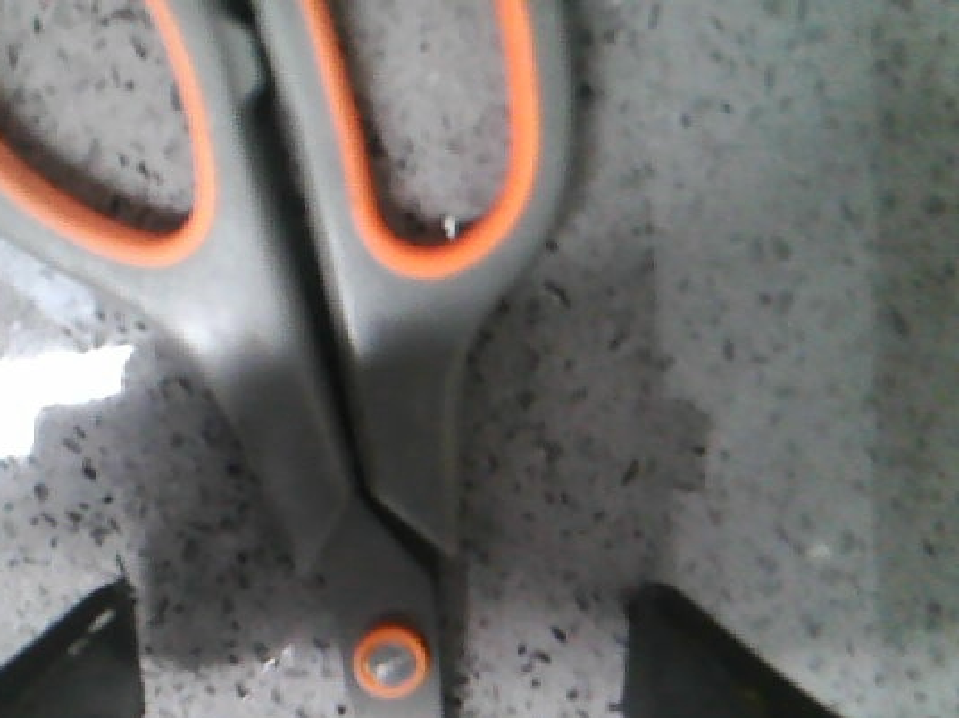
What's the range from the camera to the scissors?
11.5 cm
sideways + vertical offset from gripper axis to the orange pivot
left 0.1 cm, down 0.5 cm
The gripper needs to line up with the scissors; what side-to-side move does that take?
left 0.8 cm
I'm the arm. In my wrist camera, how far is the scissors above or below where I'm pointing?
up 3.7 cm
